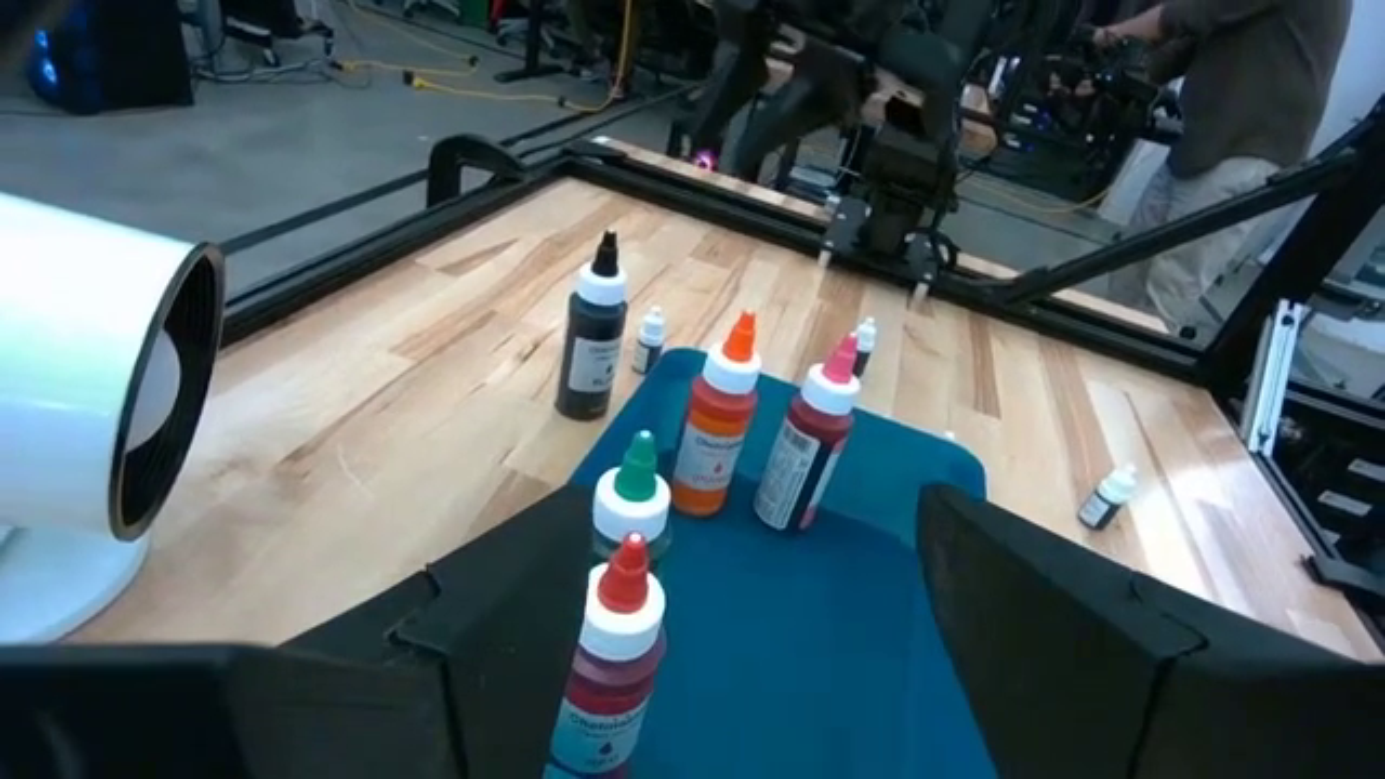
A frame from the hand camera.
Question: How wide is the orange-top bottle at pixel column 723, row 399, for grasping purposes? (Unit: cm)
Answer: Close to 3.1 cm.

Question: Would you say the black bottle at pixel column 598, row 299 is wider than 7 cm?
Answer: no

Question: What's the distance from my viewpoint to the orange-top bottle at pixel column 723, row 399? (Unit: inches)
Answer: The orange-top bottle at pixel column 723, row 399 sits about 13.7 in away.

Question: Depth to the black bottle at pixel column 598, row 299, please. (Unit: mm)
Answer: 397 mm, roughly.

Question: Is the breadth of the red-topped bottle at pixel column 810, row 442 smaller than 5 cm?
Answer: yes

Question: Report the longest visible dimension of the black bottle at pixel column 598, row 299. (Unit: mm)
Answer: Best guess, 116 mm.

